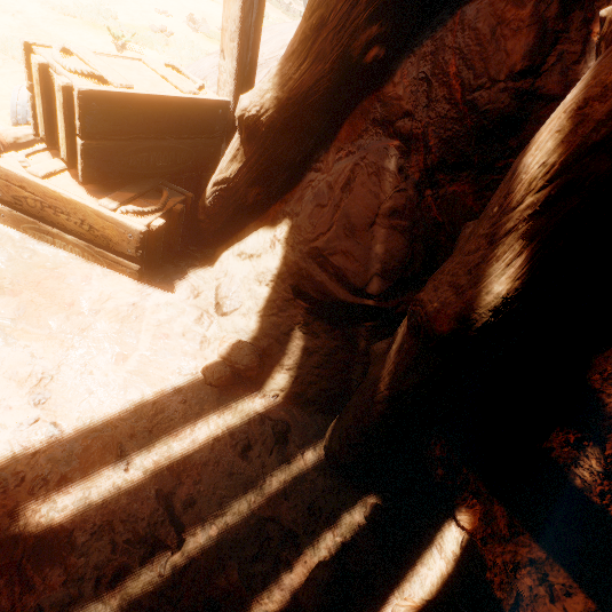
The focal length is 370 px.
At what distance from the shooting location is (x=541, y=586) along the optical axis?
205 cm

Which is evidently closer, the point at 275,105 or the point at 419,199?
the point at 419,199

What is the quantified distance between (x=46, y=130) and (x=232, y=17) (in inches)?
57.2

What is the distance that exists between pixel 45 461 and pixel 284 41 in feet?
19.5

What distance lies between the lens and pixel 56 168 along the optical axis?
2481mm

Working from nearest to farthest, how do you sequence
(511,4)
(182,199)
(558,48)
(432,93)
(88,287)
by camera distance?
(558,48)
(511,4)
(432,93)
(88,287)
(182,199)

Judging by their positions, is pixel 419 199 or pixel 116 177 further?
pixel 116 177

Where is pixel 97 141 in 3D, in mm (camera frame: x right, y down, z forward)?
(-1267, -1013, 2296)

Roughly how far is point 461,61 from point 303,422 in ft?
6.78

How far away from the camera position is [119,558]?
163 cm

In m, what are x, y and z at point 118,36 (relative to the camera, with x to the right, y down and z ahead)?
(-3.70, -5.37, 7.38)

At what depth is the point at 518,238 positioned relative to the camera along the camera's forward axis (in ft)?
3.80

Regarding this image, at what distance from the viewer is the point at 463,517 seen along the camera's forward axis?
217 centimetres

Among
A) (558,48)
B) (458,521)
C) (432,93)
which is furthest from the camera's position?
(458,521)

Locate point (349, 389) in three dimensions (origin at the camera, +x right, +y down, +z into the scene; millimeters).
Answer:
(288, 536, 2363)

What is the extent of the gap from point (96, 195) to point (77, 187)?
13cm

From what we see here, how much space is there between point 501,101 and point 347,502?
213cm

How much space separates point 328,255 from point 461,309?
1.00 m

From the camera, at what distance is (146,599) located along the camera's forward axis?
5.17ft

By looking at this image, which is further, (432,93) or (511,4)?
(432,93)

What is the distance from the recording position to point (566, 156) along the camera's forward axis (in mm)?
977

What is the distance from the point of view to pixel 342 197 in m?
2.06

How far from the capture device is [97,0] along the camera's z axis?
948 cm
